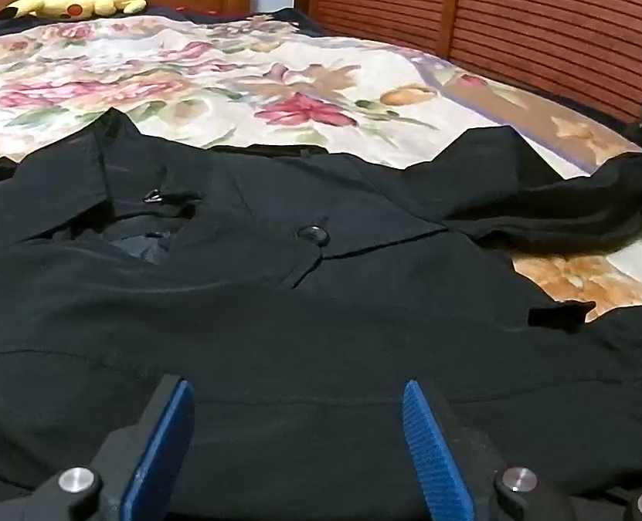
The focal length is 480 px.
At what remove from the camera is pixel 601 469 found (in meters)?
0.166

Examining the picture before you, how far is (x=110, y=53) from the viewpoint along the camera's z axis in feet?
3.405

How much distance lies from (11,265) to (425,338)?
0.233m

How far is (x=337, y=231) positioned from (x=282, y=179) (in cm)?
8.6

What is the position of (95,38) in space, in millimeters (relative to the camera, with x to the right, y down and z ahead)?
(-626, -628, 1119)

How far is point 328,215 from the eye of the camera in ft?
1.154

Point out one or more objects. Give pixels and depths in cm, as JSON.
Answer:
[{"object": "floral bedspread", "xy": [13, 93], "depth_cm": 69.3}, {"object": "black buttoned coat", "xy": [229, 309], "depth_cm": 23.6}]

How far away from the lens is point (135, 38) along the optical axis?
1.142 meters

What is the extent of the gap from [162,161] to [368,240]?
20.9cm

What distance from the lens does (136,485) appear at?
73 millimetres

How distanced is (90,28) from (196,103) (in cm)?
86.5

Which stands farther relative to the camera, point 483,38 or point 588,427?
point 483,38

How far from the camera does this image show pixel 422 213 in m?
0.351

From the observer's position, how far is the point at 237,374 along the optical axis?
0.669ft

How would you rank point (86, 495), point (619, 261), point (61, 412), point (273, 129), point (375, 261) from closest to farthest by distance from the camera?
1. point (86, 495)
2. point (61, 412)
3. point (375, 261)
4. point (619, 261)
5. point (273, 129)

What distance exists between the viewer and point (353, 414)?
0.196 m

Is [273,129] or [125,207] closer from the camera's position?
[125,207]

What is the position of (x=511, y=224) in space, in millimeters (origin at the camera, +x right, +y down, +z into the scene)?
(145, -27, 341)
